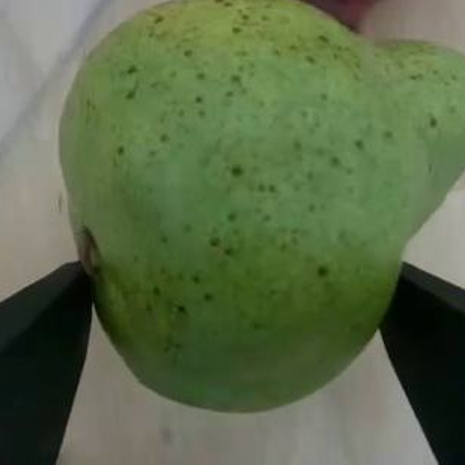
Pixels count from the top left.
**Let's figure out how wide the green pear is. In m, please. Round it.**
0.06 m.

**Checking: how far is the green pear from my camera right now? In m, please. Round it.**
0.07 m.

